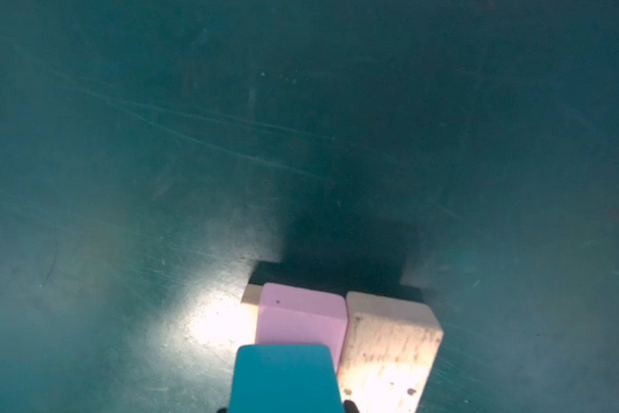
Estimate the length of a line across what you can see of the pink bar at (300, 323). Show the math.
True size ≈ 2.8 cm
Edge pixels: (258, 314), (345, 334)
Apparent size = √((345 − 258)² + (334 − 314)²) = 89 px
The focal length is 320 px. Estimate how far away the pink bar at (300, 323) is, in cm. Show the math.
Distance from the camera = focal length × true size / apparent size = 320 × 2.8 / 89 = 10.1 cm
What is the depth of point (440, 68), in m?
0.098
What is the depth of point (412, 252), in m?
0.120
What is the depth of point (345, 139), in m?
0.109
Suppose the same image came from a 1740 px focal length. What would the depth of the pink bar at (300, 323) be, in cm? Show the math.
Distance from the camera = focal length × true size / apparent size = 1740 × 2.8 / 89 = 54.7 cm
